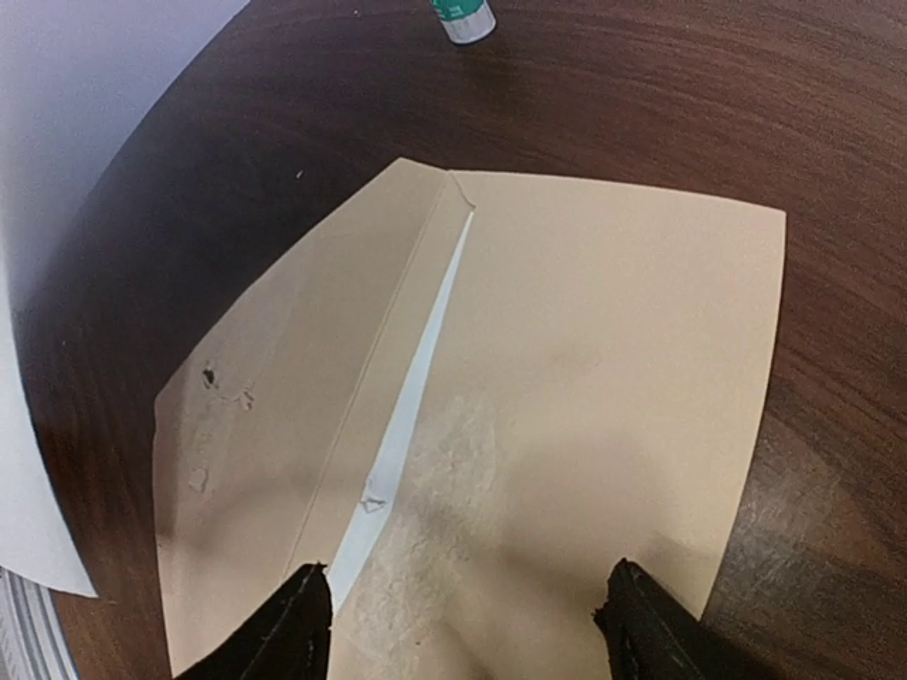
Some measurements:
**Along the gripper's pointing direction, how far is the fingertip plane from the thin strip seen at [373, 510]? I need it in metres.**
0.032 metres

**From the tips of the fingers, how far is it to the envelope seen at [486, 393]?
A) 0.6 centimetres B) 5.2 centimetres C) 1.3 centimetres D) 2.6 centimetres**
B

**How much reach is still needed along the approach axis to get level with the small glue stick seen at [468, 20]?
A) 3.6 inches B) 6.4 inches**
B

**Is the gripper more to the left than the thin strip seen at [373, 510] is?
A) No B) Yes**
A

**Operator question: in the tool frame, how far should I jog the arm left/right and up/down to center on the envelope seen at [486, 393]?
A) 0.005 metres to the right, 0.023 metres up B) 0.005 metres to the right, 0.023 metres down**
A

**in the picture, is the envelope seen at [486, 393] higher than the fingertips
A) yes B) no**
A

